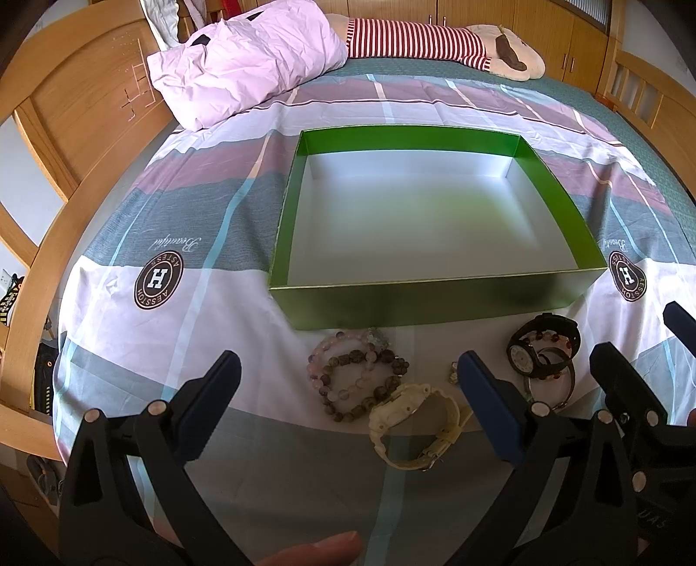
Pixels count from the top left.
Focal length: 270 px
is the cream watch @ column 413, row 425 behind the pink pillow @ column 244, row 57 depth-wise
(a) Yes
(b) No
b
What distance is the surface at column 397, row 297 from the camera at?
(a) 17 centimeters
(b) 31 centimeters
a
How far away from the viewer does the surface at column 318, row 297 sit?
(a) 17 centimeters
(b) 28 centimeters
a
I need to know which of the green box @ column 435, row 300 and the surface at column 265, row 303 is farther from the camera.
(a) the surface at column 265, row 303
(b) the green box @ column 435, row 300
a
